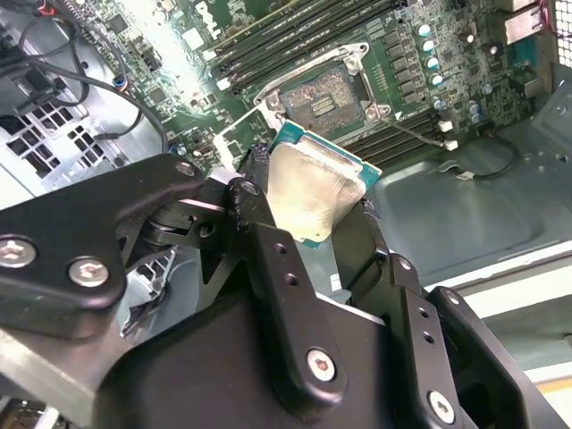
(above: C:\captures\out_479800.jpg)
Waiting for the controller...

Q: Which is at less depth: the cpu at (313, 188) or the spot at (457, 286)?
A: cpu at (313, 188)
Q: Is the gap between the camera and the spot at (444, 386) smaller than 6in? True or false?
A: true
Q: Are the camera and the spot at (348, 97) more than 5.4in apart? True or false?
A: true
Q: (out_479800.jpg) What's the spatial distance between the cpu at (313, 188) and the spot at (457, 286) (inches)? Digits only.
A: 5.2
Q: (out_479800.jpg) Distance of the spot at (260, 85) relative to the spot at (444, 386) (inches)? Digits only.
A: 10.6
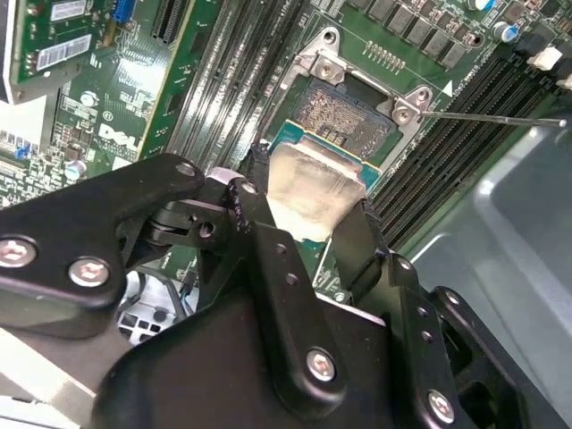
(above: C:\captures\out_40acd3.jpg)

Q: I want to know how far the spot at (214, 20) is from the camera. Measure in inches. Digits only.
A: 6.1
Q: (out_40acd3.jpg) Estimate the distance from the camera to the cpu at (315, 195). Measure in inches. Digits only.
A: 5.9
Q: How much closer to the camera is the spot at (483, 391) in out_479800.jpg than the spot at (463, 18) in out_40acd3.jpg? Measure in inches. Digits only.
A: 2.7
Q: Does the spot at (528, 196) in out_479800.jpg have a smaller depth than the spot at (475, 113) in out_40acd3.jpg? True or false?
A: false
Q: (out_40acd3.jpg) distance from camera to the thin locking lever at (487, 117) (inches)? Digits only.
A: 7.1
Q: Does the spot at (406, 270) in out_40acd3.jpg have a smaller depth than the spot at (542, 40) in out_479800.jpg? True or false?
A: true
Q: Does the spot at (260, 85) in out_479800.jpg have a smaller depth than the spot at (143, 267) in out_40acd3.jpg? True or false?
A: false
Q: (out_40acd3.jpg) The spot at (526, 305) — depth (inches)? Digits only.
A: 6.1
